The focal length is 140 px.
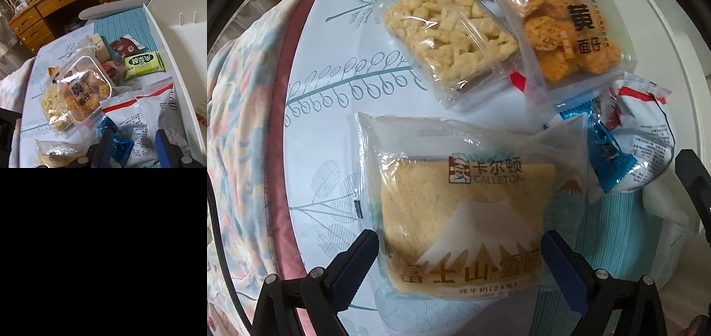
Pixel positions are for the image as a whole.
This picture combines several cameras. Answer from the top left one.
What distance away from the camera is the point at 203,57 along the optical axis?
0.712ft

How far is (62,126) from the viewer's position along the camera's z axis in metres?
0.235

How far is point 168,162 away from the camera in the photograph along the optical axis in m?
0.068

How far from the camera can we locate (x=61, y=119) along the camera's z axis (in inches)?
9.24

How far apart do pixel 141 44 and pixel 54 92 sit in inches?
8.08

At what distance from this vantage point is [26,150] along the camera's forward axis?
10.43 inches

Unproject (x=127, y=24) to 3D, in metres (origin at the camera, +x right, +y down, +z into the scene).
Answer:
(0.057, -0.161, 0.357)

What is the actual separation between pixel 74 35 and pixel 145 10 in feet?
0.850

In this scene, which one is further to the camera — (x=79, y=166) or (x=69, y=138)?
(x=69, y=138)

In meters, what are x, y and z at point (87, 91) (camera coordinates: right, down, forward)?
(-0.023, 0.010, 0.200)

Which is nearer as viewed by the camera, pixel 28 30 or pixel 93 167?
pixel 93 167

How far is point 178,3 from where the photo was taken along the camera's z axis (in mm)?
241

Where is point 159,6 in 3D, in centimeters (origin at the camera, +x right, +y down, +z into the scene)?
(10.9, -16.8, 25.4)

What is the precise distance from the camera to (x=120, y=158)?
16.5 centimetres

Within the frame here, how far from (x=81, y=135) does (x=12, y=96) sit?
0.504 metres

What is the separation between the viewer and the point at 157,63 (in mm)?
230

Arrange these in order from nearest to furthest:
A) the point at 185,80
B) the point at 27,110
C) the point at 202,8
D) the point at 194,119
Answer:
the point at 194,119 < the point at 185,80 < the point at 202,8 < the point at 27,110

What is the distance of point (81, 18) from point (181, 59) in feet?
1.129

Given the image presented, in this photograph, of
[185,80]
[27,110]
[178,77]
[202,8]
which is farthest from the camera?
[27,110]

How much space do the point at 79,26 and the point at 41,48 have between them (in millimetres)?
1077

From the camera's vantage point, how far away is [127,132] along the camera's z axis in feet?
0.561

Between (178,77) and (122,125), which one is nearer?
(178,77)

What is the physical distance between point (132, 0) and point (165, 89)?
378mm
